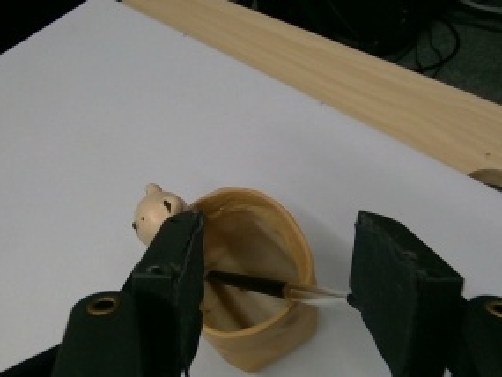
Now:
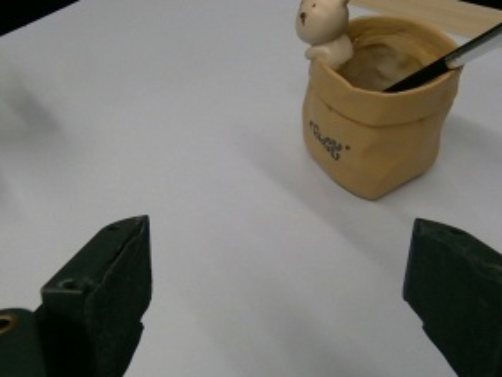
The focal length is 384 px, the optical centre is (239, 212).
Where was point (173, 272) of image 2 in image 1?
out of view
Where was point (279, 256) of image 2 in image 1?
out of view
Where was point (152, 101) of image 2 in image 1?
[53, 213]
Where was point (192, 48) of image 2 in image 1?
[101, 137]
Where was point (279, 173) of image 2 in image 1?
hidden
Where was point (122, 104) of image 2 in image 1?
[23, 217]
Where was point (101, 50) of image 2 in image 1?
[10, 134]
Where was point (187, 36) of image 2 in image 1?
[98, 118]
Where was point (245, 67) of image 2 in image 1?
[150, 169]
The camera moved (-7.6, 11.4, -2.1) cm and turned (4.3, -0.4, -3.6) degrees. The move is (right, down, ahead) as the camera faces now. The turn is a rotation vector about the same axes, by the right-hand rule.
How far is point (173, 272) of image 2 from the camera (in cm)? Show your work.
In image 1: out of view, so can't triangulate
Depth ≈ 22.3 cm
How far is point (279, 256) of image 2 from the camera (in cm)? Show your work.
In image 1: out of view, so can't triangulate
Depth ≈ 21.6 cm
